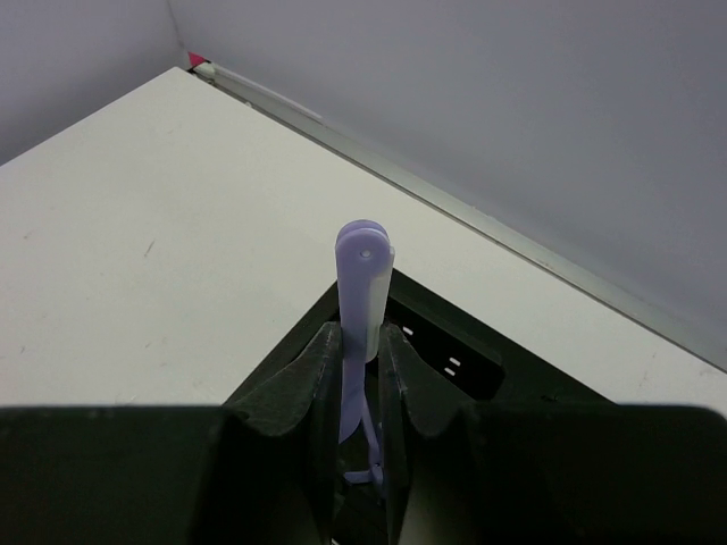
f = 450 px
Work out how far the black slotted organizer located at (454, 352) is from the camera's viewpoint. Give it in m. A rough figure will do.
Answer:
0.20 m.
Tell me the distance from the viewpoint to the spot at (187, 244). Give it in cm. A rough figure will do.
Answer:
38 cm.
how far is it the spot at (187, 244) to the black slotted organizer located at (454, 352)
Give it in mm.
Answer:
267 mm.
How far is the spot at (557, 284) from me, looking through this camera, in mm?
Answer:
371 mm.
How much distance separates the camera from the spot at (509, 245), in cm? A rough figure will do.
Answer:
41 cm.
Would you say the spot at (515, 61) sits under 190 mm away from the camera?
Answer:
No.
